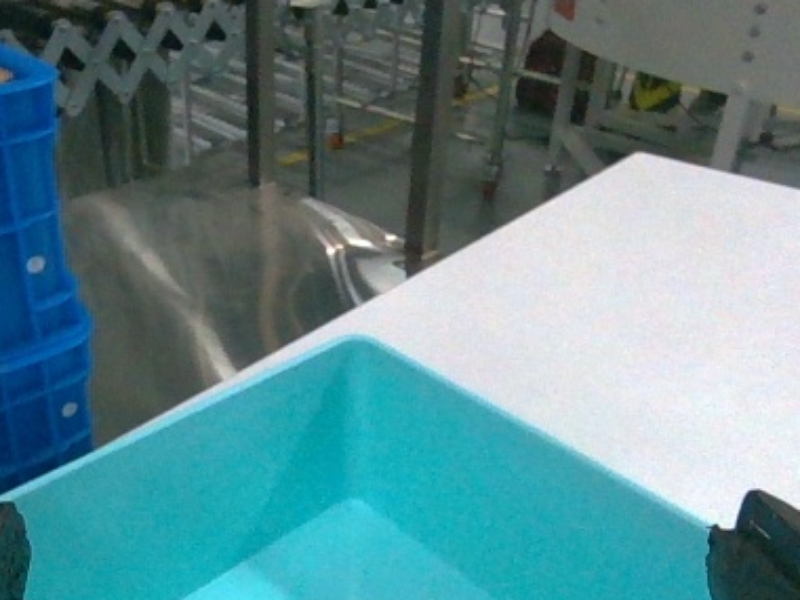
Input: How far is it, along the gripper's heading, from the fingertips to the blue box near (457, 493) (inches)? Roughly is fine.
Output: Approx. 9 in
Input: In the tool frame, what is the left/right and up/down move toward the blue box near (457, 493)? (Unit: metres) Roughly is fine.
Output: Right: 0.06 m; down: 0.20 m
